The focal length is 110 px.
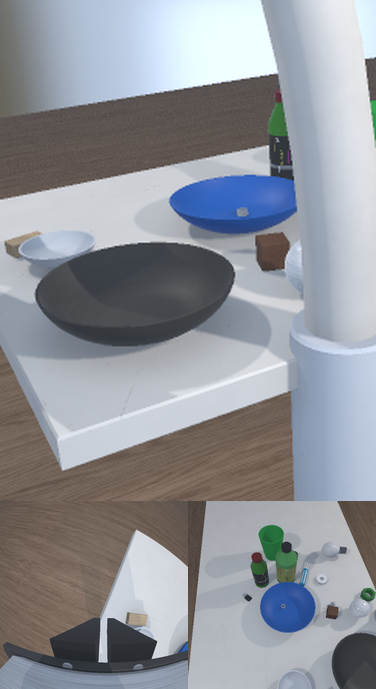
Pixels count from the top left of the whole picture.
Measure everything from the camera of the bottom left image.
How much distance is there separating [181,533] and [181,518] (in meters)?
0.57

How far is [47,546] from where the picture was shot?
89.7cm

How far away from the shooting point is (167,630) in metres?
0.22

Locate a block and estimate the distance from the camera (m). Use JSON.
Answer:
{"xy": [136, 619], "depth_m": 0.199}

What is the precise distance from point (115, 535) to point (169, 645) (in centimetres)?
107.0

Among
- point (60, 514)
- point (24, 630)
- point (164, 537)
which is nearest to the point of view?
point (24, 630)

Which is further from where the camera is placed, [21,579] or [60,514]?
[60,514]

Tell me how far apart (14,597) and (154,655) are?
114.1 centimetres

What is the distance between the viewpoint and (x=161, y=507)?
1.10 m

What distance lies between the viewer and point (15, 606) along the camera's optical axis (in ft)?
2.72

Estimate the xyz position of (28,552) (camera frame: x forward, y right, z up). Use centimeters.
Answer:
(87.8, -68.6, 43.2)

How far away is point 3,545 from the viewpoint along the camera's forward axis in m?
0.86

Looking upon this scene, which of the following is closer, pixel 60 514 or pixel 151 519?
pixel 60 514

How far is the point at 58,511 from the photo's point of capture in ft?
3.08

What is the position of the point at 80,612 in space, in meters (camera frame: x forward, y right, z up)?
(0.877, -0.112, -0.143)

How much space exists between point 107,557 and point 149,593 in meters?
0.79

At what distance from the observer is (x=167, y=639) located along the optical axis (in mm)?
218

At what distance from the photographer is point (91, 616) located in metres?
0.88
